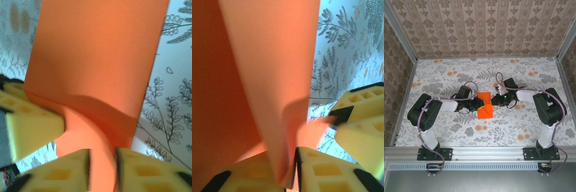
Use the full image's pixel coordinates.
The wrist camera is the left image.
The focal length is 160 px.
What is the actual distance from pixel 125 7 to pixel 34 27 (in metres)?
0.136

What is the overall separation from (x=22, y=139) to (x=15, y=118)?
0.050 feet

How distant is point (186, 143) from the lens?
0.265 ft

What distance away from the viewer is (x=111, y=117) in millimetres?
107

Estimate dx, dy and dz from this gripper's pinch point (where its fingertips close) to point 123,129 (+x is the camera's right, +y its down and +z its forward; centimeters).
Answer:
(1.4, -1.3, 1.2)

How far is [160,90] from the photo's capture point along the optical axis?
0.087 m

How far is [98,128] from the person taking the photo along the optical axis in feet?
0.365

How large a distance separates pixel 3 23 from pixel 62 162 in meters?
0.292

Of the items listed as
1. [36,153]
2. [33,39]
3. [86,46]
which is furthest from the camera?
[36,153]

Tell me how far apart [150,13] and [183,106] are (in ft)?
0.173

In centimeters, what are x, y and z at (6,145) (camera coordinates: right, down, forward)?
(-5.7, 3.2, 10.0)

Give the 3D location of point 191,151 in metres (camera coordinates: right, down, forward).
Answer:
(0.050, 0.029, 0.080)

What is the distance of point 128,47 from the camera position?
9.4 cm

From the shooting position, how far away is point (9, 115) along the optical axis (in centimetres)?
9.6

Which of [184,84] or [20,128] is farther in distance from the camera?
[20,128]

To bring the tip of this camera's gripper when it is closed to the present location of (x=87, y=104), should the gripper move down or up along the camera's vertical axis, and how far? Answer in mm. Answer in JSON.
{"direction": "up", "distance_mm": 29}

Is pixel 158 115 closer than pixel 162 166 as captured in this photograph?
No

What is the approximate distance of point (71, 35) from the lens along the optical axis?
11.4 cm

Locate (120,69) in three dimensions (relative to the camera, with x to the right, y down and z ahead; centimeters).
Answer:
(1.5, -1.7, 9.8)

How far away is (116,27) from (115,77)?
0.031m

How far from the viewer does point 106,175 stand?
4.26 inches

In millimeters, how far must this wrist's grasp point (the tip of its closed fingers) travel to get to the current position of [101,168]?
23

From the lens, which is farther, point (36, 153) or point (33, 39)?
point (36, 153)

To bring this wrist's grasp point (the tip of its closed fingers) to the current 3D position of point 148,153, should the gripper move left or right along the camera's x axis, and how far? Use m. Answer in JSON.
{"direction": "right", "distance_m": 0.029}

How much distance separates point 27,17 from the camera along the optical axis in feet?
0.653

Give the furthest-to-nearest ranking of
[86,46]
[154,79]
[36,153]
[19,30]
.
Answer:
[36,153], [19,30], [86,46], [154,79]

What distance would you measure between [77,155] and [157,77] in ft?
0.198
